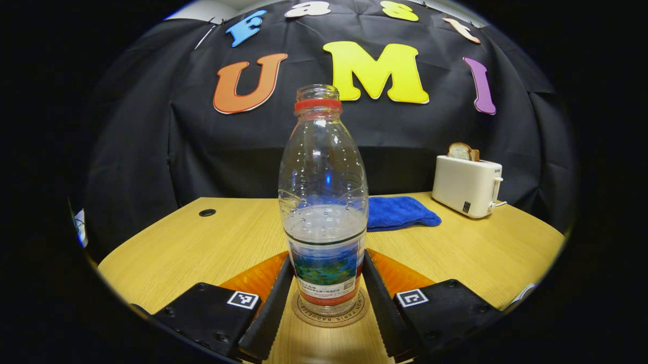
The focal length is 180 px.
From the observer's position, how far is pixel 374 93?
0.425m

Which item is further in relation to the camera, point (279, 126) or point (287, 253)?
point (279, 126)

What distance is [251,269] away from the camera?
0.103m

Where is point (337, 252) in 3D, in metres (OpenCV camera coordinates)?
(0.007, 0.046, 0.091)

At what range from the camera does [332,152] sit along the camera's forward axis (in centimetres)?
8.8

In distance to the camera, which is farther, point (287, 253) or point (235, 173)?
point (235, 173)

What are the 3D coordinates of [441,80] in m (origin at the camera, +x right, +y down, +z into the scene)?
(0.391, -0.394, 0.376)

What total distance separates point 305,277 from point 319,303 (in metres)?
0.037

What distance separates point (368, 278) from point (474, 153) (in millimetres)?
455

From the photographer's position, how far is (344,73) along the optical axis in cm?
42.3

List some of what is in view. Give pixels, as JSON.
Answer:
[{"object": "coaster", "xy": [329, 315]}]

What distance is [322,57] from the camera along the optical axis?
0.423m

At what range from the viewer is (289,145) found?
9.6 centimetres

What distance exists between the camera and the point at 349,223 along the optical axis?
9.1 cm

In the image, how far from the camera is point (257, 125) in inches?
18.85

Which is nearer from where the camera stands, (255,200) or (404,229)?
(404,229)

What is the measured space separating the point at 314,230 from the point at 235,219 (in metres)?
0.360

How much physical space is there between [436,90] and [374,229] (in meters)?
0.522
